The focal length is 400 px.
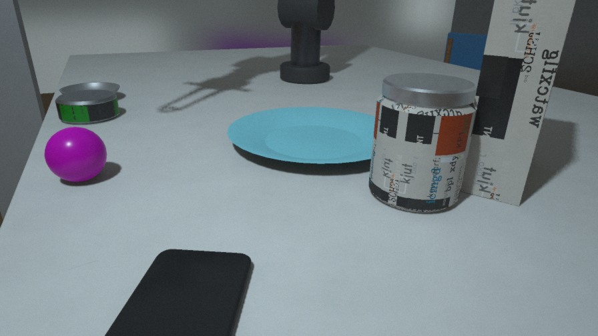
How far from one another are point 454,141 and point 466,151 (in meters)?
0.028

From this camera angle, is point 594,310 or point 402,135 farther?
point 402,135

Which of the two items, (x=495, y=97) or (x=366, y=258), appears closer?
(x=366, y=258)

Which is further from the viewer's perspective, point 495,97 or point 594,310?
point 495,97

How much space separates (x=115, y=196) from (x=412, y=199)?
286 millimetres

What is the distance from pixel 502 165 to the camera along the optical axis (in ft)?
1.275

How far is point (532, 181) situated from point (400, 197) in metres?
0.182

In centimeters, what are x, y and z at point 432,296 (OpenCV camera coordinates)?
(9.1, 8.8, 27.5)

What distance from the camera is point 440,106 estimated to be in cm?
33.6

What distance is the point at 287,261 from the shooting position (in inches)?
12.07

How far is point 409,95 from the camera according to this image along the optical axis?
340 mm

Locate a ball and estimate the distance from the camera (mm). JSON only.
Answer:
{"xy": [75, 154], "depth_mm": 393}

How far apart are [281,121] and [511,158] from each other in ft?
1.055

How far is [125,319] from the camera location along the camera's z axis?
23.9 cm

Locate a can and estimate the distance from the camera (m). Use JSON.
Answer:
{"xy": [87, 107], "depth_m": 0.586}

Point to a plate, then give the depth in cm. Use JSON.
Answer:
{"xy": [306, 135], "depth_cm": 56.4}

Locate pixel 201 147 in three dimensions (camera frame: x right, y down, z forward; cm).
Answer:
(-12.6, -2.7, 52.4)

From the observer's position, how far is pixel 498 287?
0.285 metres

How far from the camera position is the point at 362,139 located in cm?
54.9

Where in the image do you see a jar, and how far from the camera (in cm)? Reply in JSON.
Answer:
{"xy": [422, 140], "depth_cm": 34.6}

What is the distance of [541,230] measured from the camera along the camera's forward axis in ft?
1.165
